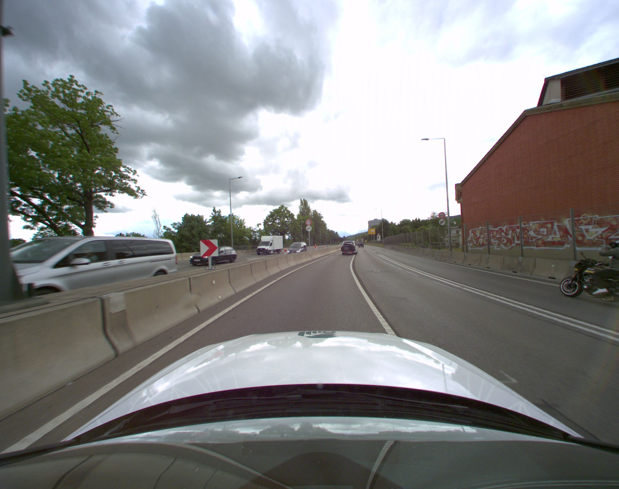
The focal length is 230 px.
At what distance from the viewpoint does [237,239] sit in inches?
1599

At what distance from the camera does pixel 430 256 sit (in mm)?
23722

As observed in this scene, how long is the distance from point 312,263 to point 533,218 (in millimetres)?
14011

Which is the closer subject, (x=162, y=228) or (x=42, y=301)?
(x=42, y=301)

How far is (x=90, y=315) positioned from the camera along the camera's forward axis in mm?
3004

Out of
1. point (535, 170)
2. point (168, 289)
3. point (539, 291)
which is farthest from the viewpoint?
point (535, 170)

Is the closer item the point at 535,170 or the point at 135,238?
the point at 135,238

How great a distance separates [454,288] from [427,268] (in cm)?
618

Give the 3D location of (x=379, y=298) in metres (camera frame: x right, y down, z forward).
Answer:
(1.86, 1.55, 6.58)

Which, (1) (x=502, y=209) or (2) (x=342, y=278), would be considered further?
(1) (x=502, y=209)

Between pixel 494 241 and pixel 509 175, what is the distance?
441cm

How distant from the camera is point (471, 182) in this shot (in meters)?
18.4

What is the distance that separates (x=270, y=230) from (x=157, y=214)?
108ft

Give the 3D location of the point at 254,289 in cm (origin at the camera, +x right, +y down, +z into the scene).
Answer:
(-202, 155, 786)

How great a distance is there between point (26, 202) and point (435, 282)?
29.7 metres

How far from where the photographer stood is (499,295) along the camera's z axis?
681 cm

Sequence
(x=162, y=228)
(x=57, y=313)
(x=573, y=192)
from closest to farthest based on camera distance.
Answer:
(x=57, y=313) < (x=573, y=192) < (x=162, y=228)

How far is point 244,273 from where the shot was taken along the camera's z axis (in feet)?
27.9

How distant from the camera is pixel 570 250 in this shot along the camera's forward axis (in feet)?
37.1

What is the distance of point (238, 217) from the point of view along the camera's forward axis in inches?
1715

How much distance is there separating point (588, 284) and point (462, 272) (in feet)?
19.6

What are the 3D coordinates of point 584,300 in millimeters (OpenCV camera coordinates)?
(7387, 1535, 6311)

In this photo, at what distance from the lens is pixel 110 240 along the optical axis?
6704 millimetres
